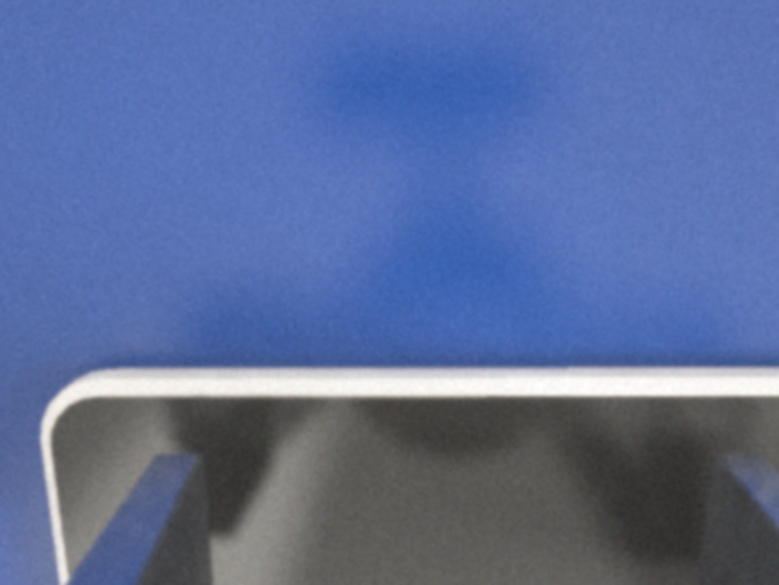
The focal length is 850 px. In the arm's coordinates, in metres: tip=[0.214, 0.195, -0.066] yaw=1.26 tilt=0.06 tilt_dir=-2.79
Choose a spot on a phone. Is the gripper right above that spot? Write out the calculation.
Phone: pixel (510, 550)
Going straight down, the gripper lands at: (457, 501)
Error right in the image ≈ 0.008 m
Error up in the image ≈ -0.009 m
Image right, in the arm's axes = (cos(yaw), sin(yaw)) = (cos(1.26), sin(1.26)) = (0.306, 0.952)
Image up, in the arm's axes = (-sin(yaw), cos(yaw)) = (-0.952, 0.306)
Move = error right · image right + error up · image up = 0.008 · (0.306, 0.952) + (-0.009) · (-0.952, 0.306) = (0.011, 0.005) m
Target = tip + move = (0.214, 0.195) + (0.011, 0.005) = (0.225, 0.200) m
Length of the move = √(0.011² + 0.005²) = 0.012 m
Lined up (within 0.02 m)? 0.012 < 0.02, so yes
